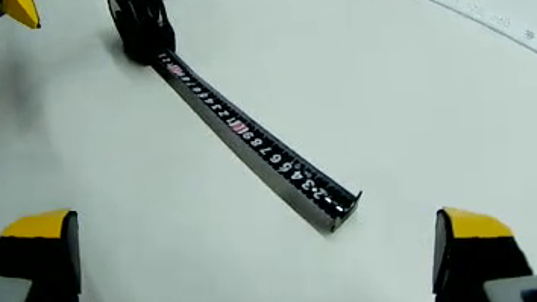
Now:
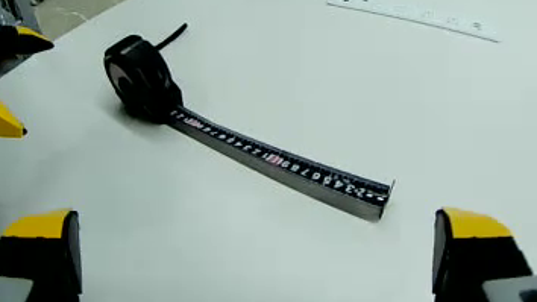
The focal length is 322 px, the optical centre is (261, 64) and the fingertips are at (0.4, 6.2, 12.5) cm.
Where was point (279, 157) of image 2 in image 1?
[245, 125]
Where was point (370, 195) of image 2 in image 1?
[329, 200]
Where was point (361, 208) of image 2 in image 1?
[314, 213]
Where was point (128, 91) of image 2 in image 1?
[120, 24]
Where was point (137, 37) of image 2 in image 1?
out of view
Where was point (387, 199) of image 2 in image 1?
[347, 212]
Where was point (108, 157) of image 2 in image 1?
[86, 86]
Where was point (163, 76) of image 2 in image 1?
[154, 14]
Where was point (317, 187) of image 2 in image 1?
[272, 172]
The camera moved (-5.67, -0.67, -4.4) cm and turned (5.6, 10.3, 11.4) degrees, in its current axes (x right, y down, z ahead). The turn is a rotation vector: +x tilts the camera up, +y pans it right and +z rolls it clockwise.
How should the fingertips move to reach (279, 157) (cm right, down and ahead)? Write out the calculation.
Match in image 1: (245, 125)
Lens distortion: small
With the camera's turn undone = (245, 125) rotated by (-5.6, -10.3, -11.4) degrees = (201, 168)
Shift in x = 201 − 279 = -78 px
Pixels from centre = 201 − 261 = -60 px
Depth = (focal length × move right − pixels from centre × move ahead) / shift = (322 × (-5.67) − (-60) × (-4.4)) / (-78) = (-1825.74 − 264) / (-78) = -2089.74 / (-78) = 26.8 cm
Right of the camera ≈ 1.6 cm
Down from the camera ≈ 8.0 cm
Offset = (right, down, depth) − fingertips = (1.6, 8.0, 26.8) − (0.4, 6.2, 12.5) = (1.2, 1.8, 14.3) cm
Would closing now pinch that exact spot? no
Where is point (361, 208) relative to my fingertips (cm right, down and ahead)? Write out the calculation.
Match in image 1: (314, 213)
Lens distortion: too large to triangulate
Depth ≈ 21.5 cm
Right of the camera ≈ 7.5 cm
Down from the camera ≈ 10.8 cm
Offset = (right, down, depth) − fingertips = (7.5, 10.8, 21.5) − (0.4, 6.2, 12.5) = (7.1, 4.6, 9.0) cm
Would closing now pinch that exact spot? no
